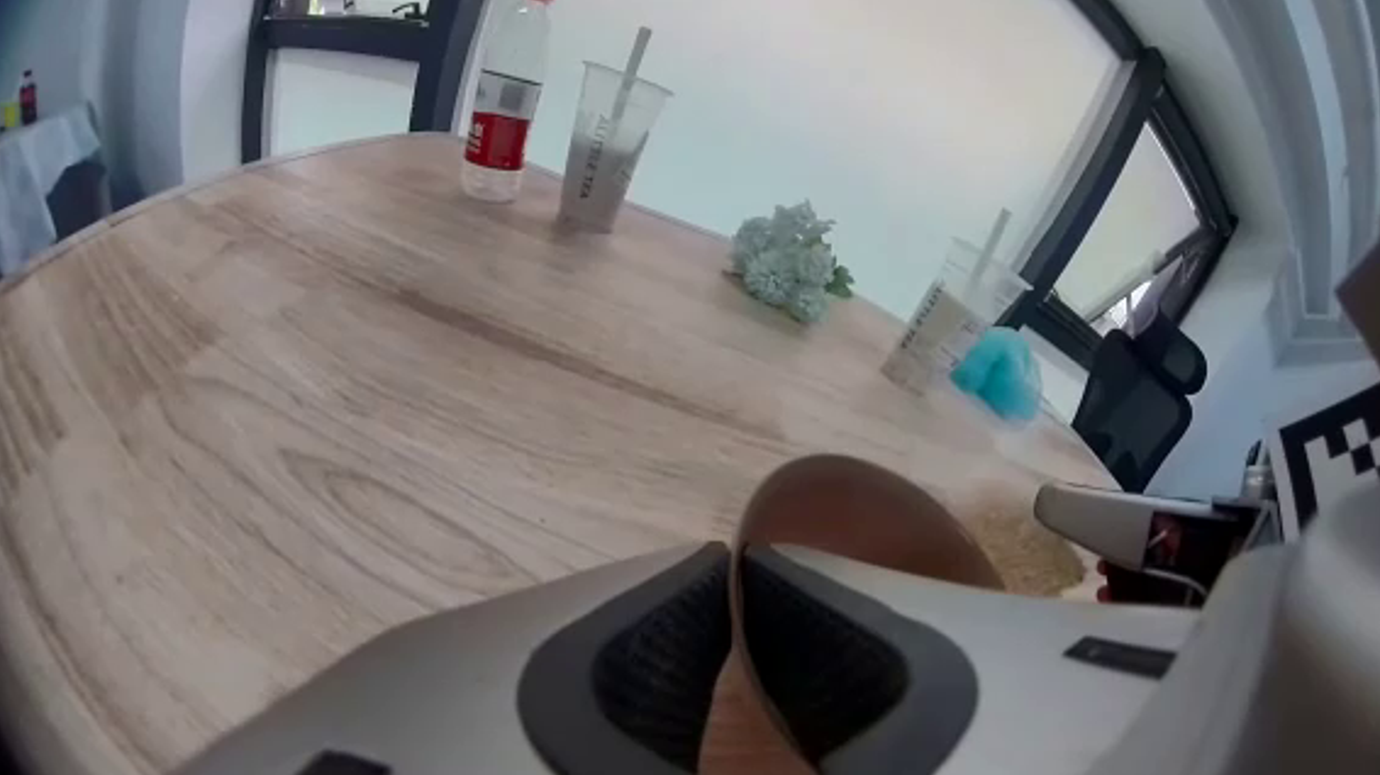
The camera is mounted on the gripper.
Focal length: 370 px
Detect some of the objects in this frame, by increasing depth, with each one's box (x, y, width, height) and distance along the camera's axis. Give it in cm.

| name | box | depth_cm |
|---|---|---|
| clear plastic cup | [558, 61, 115, 171] | 31.2 |
| clear plastic cup | [883, 239, 146, 153] | 31.4 |
| pale green flower | [729, 202, 122, 120] | 37.1 |
| blue object | [951, 327, 90, 95] | 45.0 |

